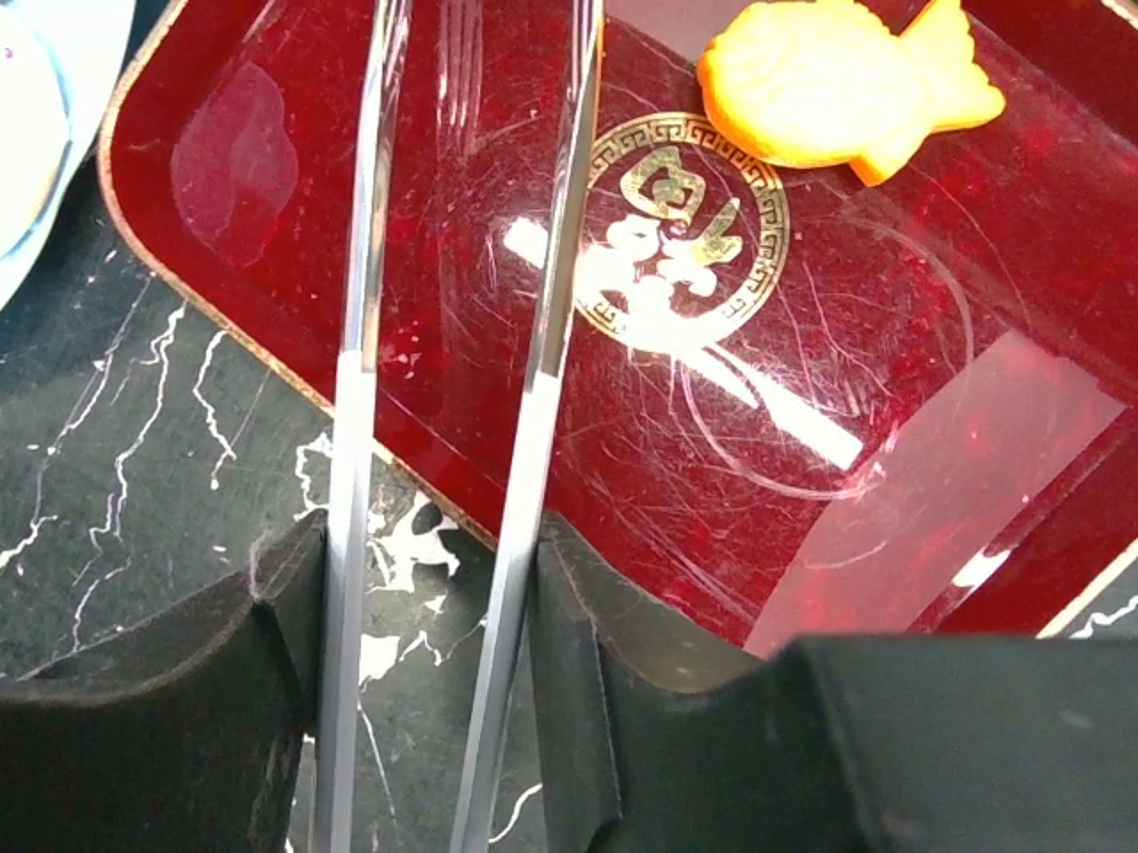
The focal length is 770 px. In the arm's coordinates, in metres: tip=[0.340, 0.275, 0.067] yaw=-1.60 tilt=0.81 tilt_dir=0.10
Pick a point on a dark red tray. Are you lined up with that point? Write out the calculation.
Dark red tray: at (886, 434)
Where the gripper would land if it went straight down: (461, 492)
Error right in the picture ~ 0.103 m
Error up in the picture ~ 0.014 m
Picture right, in the arm's axes = (cos(yaw), sin(yaw)) = (cos(-1.60), sin(-1.60)) = (-0.029, -1.000)
Picture up, in the arm's axes = (-sin(yaw), cos(yaw)) = (1.000, -0.029)
Move = error right * picture right + error up * picture up = 0.103 * (-0.029, -1.000) + 0.014 * (1.000, -0.029) = (0.011, -0.103) m
Goal = tip + move = (0.340, 0.275) + (0.011, -0.103) = (0.351, 0.172) m
Length of the move = sqrt(0.011**2 + (-0.103)**2) = 0.104 m
Lined up (within 0.02 m)? 0.104 >= 0.02, so no
